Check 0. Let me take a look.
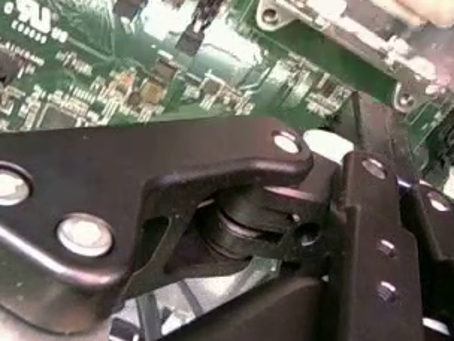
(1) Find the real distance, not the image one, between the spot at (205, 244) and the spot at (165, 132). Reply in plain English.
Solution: Straight-line distance, the spot at (205, 244) to the spot at (165, 132): 0.9 inches.
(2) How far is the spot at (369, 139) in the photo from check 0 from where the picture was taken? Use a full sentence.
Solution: Seen from the camera, the spot at (369, 139) in the photo from check 0 lies at a depth of 5.4 inches.
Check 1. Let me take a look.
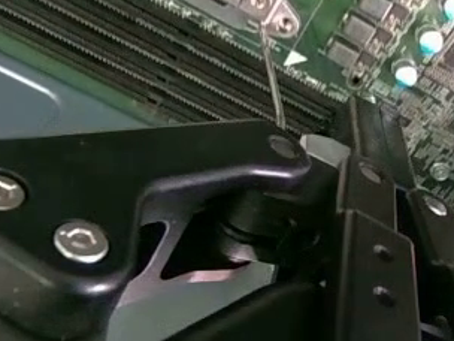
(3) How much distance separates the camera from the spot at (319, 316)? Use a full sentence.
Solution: The spot at (319, 316) lies at roughly 3.2 inches from the camera.
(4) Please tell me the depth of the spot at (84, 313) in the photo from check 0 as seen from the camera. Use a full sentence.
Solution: The spot at (84, 313) in the photo from check 0 appears at a camera distance of 2.8 inches.
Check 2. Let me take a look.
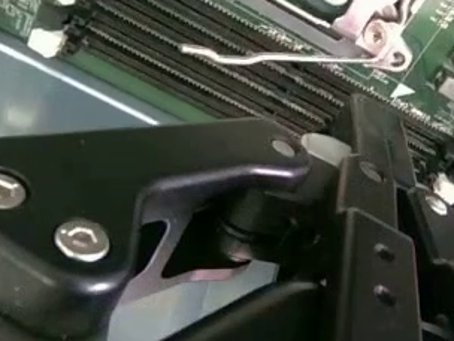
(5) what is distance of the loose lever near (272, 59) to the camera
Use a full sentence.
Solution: The depth of the loose lever near (272, 59) is 8.2 inches.
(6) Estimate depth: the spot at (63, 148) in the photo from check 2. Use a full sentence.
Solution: The estimated depth of the spot at (63, 148) in the photo from check 2 from the camera is 3.5 inches.
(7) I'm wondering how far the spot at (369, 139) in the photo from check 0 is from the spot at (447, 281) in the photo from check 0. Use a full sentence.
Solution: The segment joining the spot at (447, 281) in the photo from check 0 and the spot at (369, 139) in the photo from check 0 has a length of 1.9 inches.
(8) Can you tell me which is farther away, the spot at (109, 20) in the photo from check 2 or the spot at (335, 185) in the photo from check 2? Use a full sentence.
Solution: From the camera's viewpoint, the farther of the spot at (109, 20) in the photo from check 2 and the spot at (335, 185) in the photo from check 2 is the spot at (109, 20) in the photo from check 2.
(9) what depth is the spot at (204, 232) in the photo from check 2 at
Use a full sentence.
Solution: From the look of it, the spot at (204, 232) in the photo from check 2 is 4.4 inches from the camera.
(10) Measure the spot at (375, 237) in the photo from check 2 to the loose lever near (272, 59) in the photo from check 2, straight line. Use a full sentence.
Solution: Measured in 3D, the distance from the spot at (375, 237) in the photo from check 2 to the loose lever near (272, 59) in the photo from check 2 is 5.0 inches.
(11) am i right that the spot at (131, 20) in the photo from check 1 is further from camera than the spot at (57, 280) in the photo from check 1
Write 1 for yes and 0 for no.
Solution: 1
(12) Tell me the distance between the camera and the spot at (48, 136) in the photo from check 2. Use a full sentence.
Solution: The depth at the spot at (48, 136) in the photo from check 2 is 3.6 inches.
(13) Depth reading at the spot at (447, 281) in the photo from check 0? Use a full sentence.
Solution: The camera sees the spot at (447, 281) in the photo from check 0 at a depth of 3.8 inches.
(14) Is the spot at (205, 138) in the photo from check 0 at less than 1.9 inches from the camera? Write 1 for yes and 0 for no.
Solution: 0
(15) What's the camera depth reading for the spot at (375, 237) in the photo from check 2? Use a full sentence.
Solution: The depth at the spot at (375, 237) in the photo from check 2 is 3.6 inches.
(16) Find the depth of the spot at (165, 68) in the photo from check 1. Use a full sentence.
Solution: The range from the camera to the spot at (165, 68) in the photo from check 1 is 8.8 inches.
